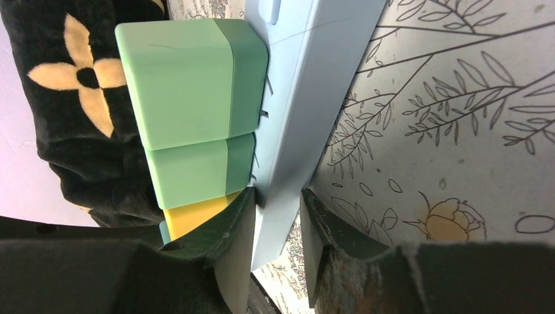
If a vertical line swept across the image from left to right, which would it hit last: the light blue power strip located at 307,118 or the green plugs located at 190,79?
the light blue power strip
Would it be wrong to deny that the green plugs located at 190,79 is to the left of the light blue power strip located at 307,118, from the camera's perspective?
yes
